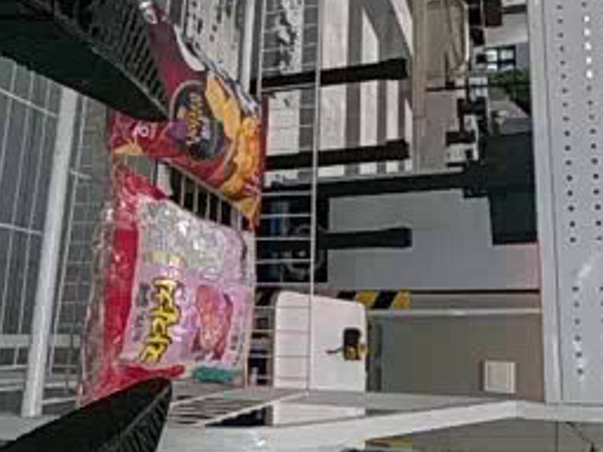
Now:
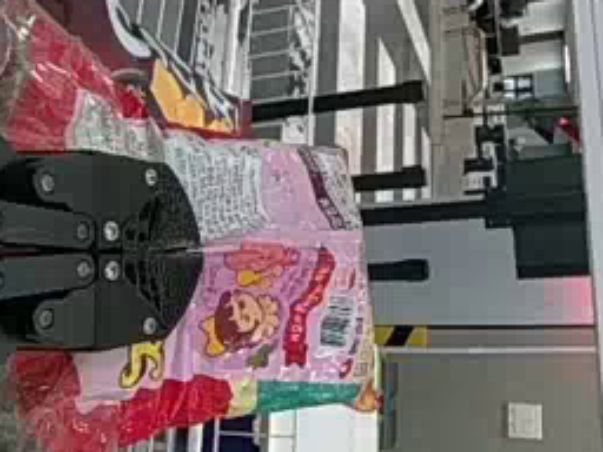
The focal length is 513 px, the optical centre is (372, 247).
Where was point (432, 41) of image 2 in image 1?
[414, 13]
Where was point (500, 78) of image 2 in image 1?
[483, 50]
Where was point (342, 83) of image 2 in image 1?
[327, 57]
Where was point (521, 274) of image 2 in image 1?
[496, 240]
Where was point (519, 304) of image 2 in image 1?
[494, 269]
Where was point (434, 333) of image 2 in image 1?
[416, 297]
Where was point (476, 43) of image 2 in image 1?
[459, 14]
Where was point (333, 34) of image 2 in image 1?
[318, 6]
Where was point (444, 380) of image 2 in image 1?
[425, 340]
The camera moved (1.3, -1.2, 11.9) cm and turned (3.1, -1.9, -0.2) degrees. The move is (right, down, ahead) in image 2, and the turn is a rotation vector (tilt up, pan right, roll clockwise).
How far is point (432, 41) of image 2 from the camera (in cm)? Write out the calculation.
Match in image 1: (414, 13)
Lens distortion: small
With the camera's turn undone = (414, 13) rotated by (-3.1, 1.9, 0.2) degrees = (431, 45)
Parallax in y = 45 - 41 = 4 px, too small to triangulate
Estimated depth ≈ 661.6 cm
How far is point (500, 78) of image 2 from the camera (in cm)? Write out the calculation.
Match in image 1: (483, 50)
Lens distortion: small
With the camera's turn undone = (483, 50) rotated by (-3.1, 1.9, 0.2) degrees = (499, 80)
Parallax in y = 80 - 78 = 2 px, too small to triangulate
Estimated depth ≈ 968.4 cm
